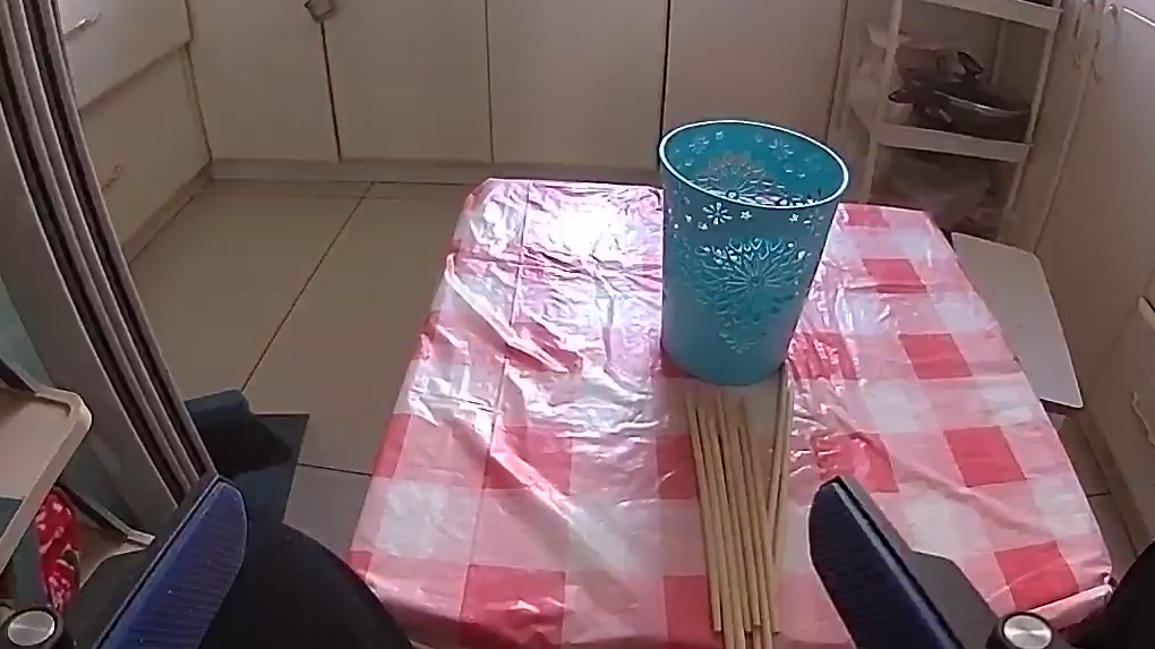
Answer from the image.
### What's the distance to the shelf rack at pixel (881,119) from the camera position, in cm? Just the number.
110.7

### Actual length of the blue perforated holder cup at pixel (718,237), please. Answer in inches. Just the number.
7.6

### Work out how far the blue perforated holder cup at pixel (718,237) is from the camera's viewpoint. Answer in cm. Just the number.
41.9

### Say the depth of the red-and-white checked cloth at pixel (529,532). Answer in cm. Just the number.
39.2

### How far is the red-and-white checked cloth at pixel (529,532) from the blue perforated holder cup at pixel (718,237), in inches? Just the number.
8.3

